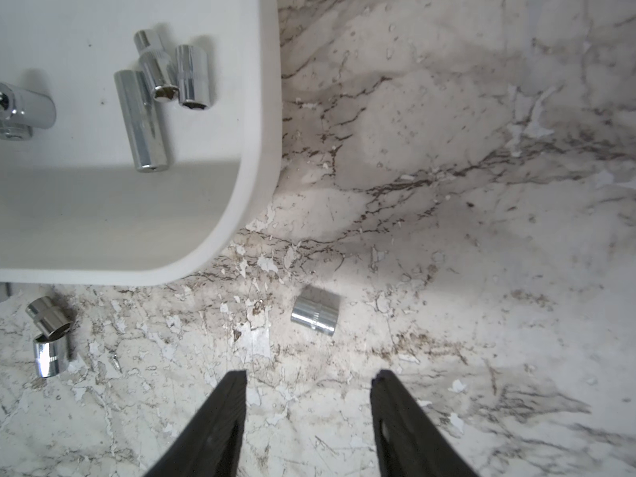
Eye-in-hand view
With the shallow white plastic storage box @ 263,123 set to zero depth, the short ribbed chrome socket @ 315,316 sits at 6.3 cm.
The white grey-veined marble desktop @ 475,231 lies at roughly 13.6 cm from the camera.
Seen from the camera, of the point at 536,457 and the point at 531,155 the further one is the point at 536,457.
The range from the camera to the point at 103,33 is 14.3 cm.
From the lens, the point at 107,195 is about 15.8 cm away.
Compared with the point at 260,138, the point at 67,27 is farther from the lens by 6.7 cm.
